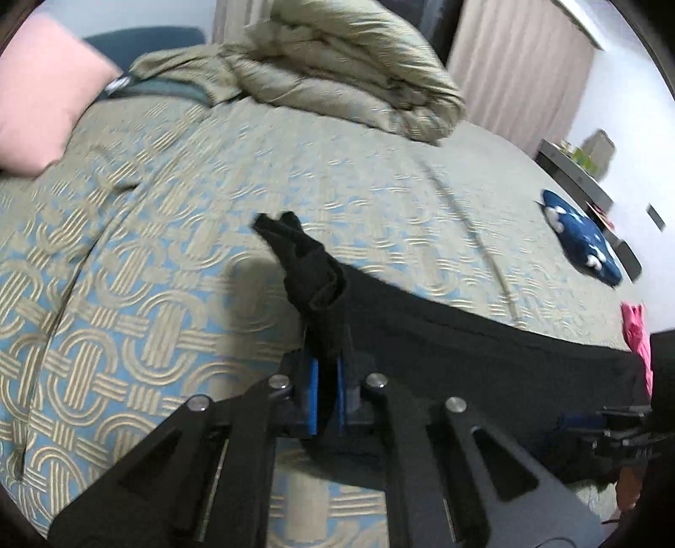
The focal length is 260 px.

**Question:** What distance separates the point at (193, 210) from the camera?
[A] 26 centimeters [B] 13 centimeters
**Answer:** [A] 26 centimeters

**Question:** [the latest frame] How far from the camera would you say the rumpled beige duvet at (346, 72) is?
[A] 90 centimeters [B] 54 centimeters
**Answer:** [B] 54 centimeters

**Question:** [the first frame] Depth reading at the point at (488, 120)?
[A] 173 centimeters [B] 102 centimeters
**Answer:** [A] 173 centimeters

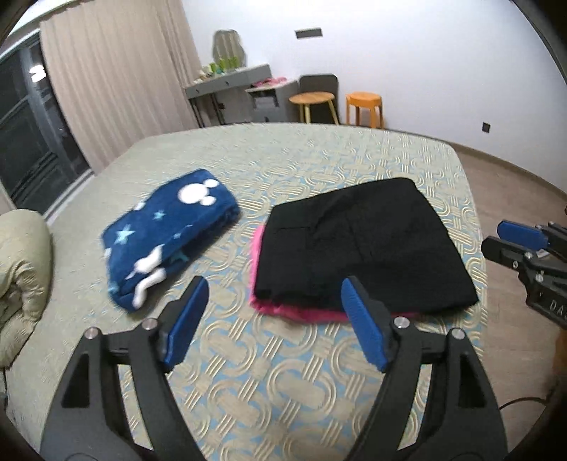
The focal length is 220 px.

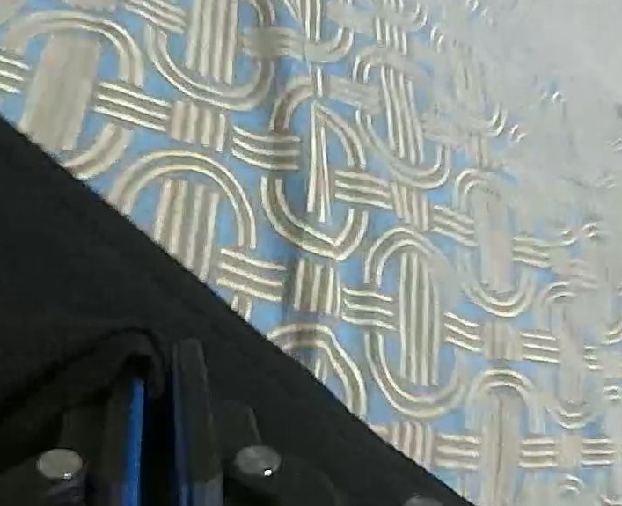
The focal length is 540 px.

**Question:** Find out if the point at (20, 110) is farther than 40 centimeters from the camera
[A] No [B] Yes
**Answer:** [A] No

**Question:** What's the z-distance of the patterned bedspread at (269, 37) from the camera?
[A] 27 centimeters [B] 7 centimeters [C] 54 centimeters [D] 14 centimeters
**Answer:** [A] 27 centimeters

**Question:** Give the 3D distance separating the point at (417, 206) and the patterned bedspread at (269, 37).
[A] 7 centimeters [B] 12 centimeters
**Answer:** [B] 12 centimeters

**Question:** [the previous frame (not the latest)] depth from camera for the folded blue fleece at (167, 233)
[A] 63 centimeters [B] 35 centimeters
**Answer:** [B] 35 centimeters

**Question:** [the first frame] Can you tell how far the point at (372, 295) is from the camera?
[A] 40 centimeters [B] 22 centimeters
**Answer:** [B] 22 centimeters

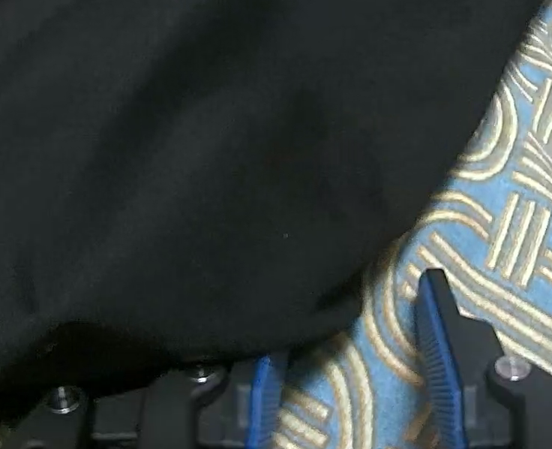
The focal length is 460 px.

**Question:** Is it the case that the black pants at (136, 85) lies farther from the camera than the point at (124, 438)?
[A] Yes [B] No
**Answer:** [A] Yes

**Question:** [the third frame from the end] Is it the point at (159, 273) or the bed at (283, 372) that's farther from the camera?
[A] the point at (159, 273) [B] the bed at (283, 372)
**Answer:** [A] the point at (159, 273)

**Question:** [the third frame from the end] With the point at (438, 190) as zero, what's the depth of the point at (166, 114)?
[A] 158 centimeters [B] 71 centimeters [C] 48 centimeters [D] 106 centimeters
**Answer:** [A] 158 centimeters

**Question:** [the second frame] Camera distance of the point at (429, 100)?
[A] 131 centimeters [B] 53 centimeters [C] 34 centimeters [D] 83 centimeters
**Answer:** [A] 131 centimeters

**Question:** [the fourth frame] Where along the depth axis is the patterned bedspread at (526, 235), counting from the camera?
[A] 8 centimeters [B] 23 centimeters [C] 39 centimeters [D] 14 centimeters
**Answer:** [D] 14 centimeters

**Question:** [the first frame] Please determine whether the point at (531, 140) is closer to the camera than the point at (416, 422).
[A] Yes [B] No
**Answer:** [B] No

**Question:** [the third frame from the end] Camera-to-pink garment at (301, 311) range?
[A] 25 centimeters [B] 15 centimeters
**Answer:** [A] 25 centimeters

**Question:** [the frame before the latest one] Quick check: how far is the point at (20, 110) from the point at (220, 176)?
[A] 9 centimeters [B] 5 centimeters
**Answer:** [A] 9 centimeters

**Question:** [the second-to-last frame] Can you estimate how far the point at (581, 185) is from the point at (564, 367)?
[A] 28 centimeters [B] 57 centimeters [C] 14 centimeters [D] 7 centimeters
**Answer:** [C] 14 centimeters

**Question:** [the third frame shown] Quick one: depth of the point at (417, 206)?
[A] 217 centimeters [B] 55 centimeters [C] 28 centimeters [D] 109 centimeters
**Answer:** [C] 28 centimeters

